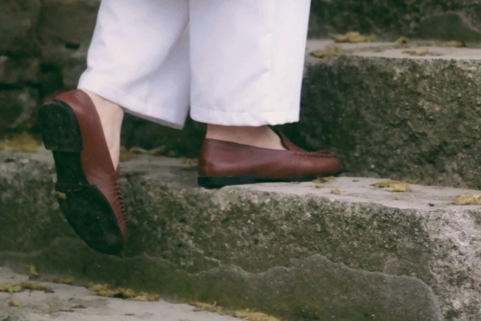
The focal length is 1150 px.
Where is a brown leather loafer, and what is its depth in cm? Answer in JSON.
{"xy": [85, 172], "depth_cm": 180.0}
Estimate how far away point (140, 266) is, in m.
1.994
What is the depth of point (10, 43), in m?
2.296
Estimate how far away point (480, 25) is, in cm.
214.3
